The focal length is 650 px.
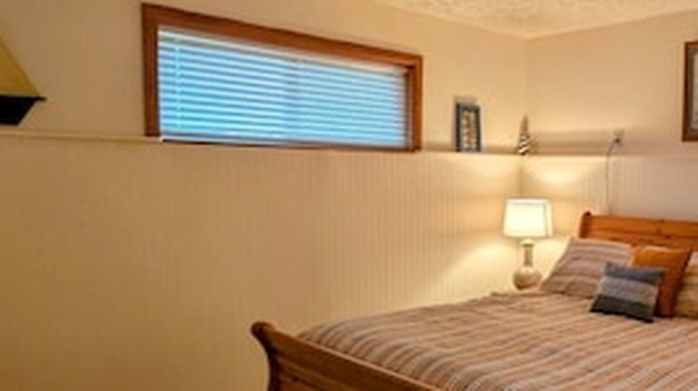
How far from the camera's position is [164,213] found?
11.3ft

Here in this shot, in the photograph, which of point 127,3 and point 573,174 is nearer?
point 127,3

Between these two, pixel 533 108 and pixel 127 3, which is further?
pixel 533 108

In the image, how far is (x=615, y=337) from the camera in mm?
2505

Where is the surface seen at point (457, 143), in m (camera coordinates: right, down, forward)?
(0.75, -0.35, 4.35)

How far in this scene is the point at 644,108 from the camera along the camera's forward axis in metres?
3.80

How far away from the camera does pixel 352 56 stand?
394 centimetres

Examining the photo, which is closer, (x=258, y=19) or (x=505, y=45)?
(x=258, y=19)

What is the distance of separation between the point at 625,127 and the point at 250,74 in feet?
7.32

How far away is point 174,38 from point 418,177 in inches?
59.3

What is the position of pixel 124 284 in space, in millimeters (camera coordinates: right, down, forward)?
(-936, 412, 3357)

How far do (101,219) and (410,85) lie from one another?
186cm

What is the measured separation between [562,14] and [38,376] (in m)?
3.25

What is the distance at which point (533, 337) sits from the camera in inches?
100

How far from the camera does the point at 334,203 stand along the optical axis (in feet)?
12.7

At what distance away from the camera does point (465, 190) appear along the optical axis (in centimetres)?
435

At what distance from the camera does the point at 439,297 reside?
4305 millimetres

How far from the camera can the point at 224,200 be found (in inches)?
141

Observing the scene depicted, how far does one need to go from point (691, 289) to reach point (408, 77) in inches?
86.7

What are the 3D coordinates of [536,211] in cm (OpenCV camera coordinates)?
(125, 10, 417)

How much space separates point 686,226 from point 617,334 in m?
1.22
